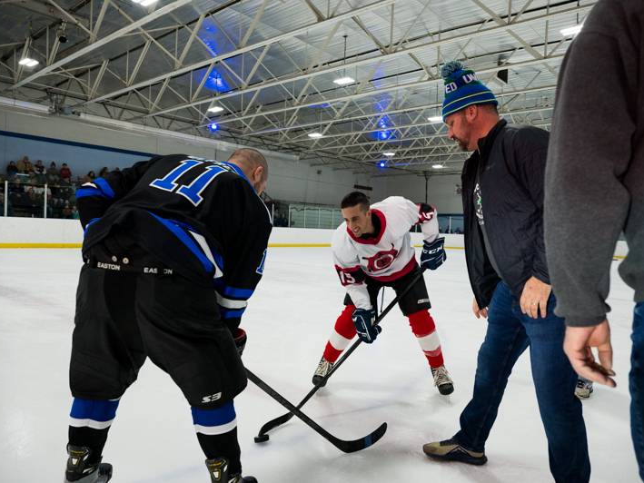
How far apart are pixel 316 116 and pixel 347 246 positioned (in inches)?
519

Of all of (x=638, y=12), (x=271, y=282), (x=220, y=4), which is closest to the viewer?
(x=638, y=12)

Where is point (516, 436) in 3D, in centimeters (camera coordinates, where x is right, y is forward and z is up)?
(76, 181, -76)

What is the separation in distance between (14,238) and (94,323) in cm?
915

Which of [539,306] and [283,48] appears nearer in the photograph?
[539,306]

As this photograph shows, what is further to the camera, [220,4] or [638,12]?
[220,4]

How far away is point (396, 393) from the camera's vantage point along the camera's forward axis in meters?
2.29

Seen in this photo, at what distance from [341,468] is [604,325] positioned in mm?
1177

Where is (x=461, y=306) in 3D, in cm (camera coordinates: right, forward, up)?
(138, 461, -64)

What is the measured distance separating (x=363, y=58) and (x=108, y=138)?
10.1 metres

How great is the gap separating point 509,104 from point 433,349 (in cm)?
1159

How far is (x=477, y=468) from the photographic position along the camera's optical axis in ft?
5.13

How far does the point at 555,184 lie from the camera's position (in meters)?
0.61

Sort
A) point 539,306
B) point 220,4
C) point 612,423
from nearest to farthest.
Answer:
point 539,306, point 612,423, point 220,4

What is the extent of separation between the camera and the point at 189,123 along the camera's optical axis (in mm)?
15657

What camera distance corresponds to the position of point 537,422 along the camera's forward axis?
6.32 feet

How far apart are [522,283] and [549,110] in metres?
13.2

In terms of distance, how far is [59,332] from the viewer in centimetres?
316

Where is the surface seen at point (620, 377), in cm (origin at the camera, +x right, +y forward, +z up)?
(163, 251, -74)

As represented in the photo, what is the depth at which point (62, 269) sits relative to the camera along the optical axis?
6.27 metres

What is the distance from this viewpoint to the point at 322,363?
242 centimetres

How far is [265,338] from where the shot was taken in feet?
10.5

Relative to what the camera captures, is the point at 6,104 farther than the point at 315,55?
Yes
